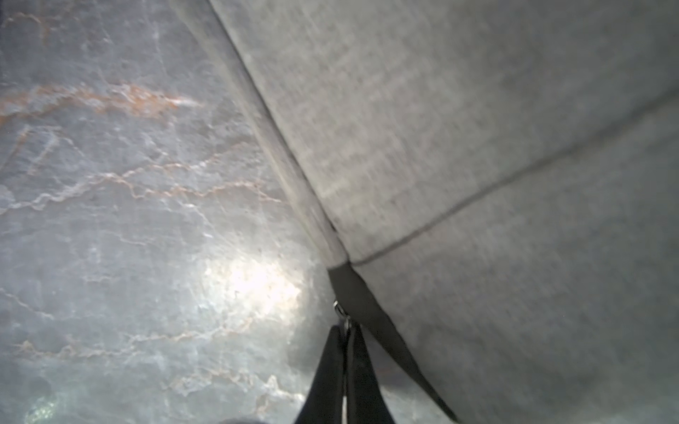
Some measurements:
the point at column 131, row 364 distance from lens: 4 inches
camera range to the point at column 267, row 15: 3 inches
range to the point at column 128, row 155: 4 inches
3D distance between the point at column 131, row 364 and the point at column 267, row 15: 6 inches
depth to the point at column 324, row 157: 3 inches
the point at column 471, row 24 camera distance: 3 inches
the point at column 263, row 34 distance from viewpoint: 3 inches
